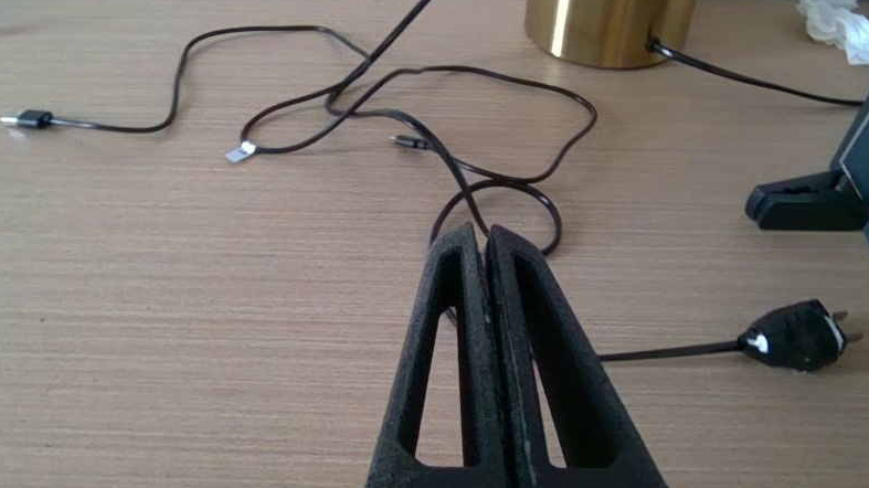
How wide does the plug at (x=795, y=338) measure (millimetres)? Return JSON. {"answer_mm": 32}
